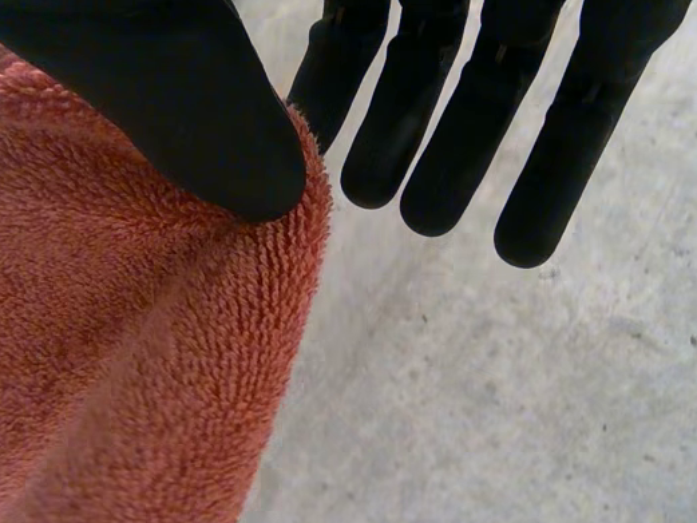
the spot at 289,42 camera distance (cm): 92
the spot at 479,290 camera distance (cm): 73
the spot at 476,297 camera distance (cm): 73
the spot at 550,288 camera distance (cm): 70
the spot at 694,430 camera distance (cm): 62
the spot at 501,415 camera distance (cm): 69
